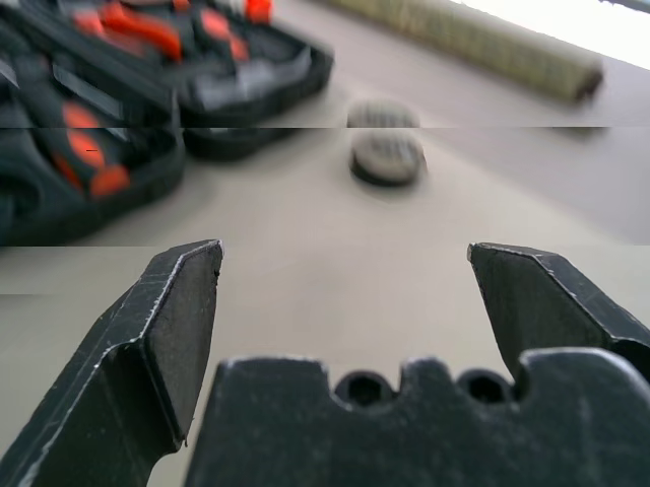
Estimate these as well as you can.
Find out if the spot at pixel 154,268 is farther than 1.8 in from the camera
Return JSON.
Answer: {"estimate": true}
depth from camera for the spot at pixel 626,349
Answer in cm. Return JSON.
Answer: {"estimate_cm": 6}
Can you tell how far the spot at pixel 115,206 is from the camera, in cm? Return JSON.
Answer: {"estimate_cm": 19}
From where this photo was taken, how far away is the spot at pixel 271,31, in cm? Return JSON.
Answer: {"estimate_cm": 34}
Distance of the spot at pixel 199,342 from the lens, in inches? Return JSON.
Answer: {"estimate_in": 3}
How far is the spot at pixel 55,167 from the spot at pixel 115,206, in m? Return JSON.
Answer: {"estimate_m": 0.04}
